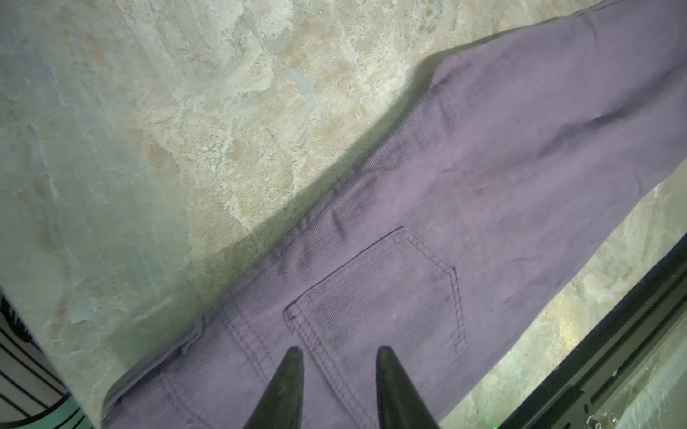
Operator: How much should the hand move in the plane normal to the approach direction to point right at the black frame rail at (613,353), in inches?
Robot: 12.8 in to the right and 6.9 in down
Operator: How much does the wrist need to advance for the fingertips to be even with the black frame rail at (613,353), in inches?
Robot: 4.8 in
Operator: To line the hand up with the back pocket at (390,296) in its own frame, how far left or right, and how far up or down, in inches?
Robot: 1.6 in to the right and 2.2 in down
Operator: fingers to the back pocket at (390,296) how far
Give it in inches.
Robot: 4.3 in
